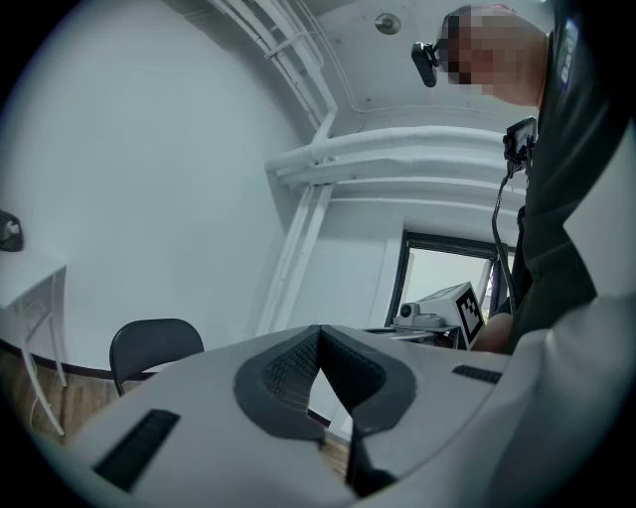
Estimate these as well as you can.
Which of the point at column 324, row 252 and the point at column 329, row 321 is at the front, depth-wise?
1. the point at column 324, row 252
2. the point at column 329, row 321
2

Estimate the distance from the camera to the point at column 393, row 216.
1. 0.701m
2. 1.193m
2

I'd like the distance from the camera to the point at column 420, row 268.
1. 1.281m
2. 2.462m
1

Which one is less deep in the scene, the point at column 238, row 177 or the point at column 449, row 180?
1. the point at column 238, row 177
2. the point at column 449, row 180
2

Work out how far the point at column 324, row 250 is from the camera's viewpoint.
1. 0.932m
2. 2.053m
3. 3.047m
4. 1.383m
4

How far is the point at column 238, row 177 located from the point at column 329, row 321?
1. 2.330m
2. 0.590m
3. 1.474m
4. 0.932m
3

